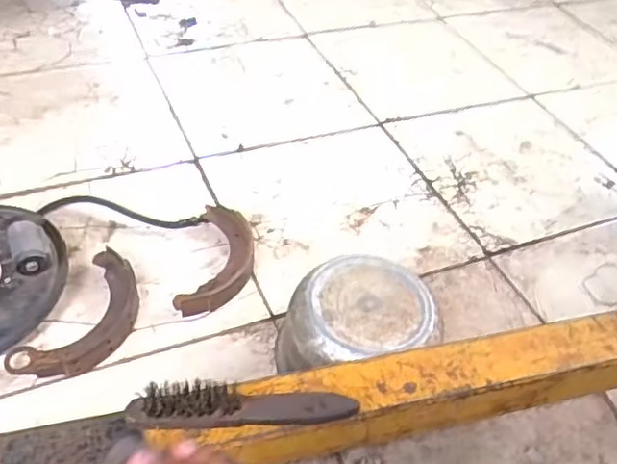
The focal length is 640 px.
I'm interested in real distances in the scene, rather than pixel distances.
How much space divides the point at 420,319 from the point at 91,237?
558mm

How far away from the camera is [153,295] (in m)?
0.983

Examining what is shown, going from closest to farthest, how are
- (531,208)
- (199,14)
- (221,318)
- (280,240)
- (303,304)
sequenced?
(303,304), (221,318), (280,240), (531,208), (199,14)

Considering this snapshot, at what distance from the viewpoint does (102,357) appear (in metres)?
0.864

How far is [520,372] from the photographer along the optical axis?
2.415 ft

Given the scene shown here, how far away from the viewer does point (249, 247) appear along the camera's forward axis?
102.4 centimetres

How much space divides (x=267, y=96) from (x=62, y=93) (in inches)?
16.79

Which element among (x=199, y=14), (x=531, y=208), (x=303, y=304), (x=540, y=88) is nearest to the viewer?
(x=303, y=304)

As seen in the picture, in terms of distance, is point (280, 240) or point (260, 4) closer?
point (280, 240)

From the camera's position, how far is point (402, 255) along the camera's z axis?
1.080 metres

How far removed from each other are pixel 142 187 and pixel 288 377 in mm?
577

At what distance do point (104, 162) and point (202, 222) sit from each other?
0.245 m

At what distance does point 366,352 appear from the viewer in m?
0.786

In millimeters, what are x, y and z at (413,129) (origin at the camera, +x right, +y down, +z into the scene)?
(221, -215, 1340)

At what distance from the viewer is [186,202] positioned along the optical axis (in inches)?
44.21

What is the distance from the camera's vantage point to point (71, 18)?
1.544 m

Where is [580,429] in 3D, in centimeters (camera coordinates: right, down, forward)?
(37.8, 27.4, 88.5)

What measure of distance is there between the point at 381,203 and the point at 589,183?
1.448 feet

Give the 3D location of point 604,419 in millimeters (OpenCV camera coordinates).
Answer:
(417, 264, 899)

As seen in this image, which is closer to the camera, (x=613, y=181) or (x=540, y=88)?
(x=613, y=181)

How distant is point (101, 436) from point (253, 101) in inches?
35.00

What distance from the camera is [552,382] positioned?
748mm
